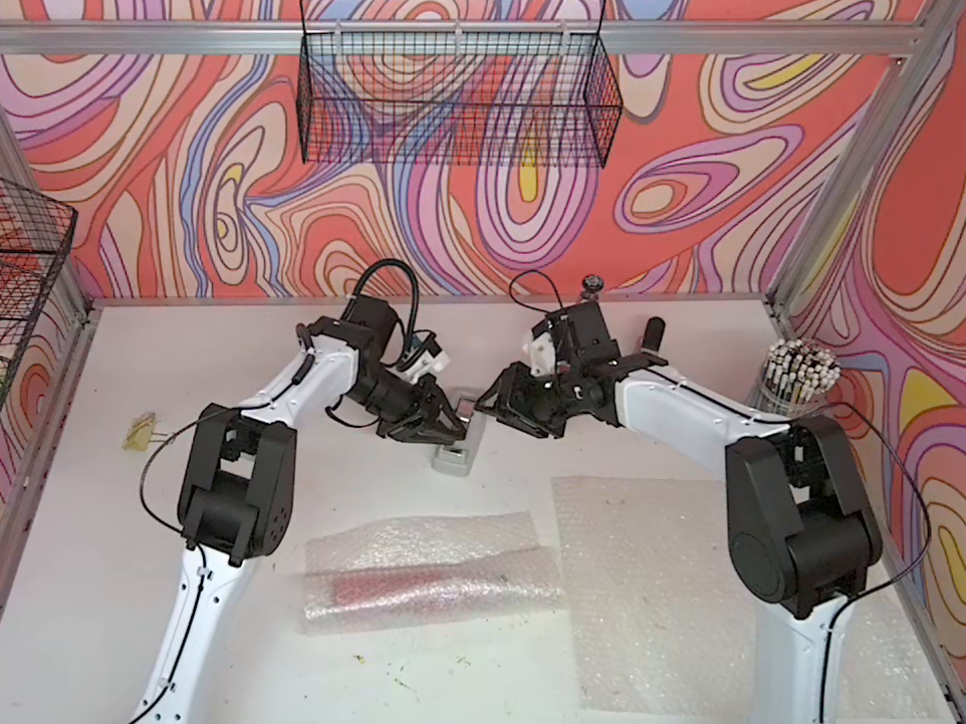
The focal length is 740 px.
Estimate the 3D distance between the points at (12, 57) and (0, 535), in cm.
63.3
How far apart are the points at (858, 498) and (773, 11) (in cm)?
66.4
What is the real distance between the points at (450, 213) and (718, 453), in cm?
65.1
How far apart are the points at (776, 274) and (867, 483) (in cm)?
37.2
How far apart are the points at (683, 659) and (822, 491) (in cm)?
35.9
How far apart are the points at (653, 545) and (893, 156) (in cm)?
62.3
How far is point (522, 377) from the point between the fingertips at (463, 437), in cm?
13.6
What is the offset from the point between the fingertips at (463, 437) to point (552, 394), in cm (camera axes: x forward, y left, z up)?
-12.6, -9.4, 6.2
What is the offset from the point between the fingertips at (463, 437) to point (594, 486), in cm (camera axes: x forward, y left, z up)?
0.5, -17.9, -6.7
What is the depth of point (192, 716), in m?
0.655
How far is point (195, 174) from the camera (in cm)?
108.1
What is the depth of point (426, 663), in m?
0.858
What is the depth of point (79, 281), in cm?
121.3
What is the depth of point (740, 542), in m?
0.578
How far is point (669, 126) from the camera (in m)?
1.036
